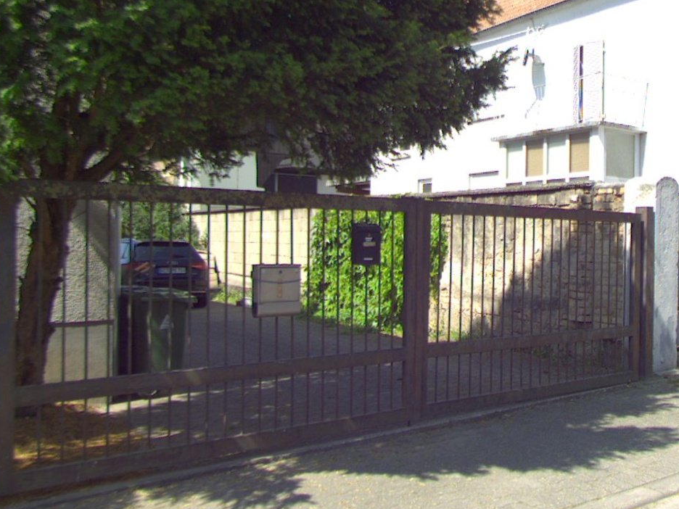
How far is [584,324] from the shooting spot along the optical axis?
7.94 metres

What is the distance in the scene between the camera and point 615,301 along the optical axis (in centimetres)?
771

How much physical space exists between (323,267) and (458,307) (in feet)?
11.8

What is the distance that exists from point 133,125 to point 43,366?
3100 mm

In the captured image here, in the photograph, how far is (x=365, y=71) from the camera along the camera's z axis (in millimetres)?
4358

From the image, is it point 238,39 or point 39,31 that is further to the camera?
point 238,39

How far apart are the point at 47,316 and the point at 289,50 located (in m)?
3.31

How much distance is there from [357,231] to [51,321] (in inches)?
88.2

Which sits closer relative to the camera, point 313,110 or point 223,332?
point 313,110

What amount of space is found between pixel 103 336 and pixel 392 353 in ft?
11.6

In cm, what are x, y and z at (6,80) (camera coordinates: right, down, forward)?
(-157, -81, 375)

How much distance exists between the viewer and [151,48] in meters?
3.67

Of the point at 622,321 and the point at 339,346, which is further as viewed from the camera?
the point at 339,346

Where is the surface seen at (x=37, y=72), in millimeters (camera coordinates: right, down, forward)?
(-1488, -884, 3893)

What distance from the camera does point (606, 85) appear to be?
1497 centimetres

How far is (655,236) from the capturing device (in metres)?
6.98

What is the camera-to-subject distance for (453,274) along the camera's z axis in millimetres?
10291

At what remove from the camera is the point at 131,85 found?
12.2 feet

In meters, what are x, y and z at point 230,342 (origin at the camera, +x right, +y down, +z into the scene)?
(-1.39, 1.11, 9.90)

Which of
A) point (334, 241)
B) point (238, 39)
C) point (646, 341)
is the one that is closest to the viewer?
point (238, 39)

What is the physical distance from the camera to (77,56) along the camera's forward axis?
3621 mm

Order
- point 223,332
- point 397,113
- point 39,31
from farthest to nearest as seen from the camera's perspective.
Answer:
point 223,332, point 397,113, point 39,31

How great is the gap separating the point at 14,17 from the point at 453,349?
257 inches
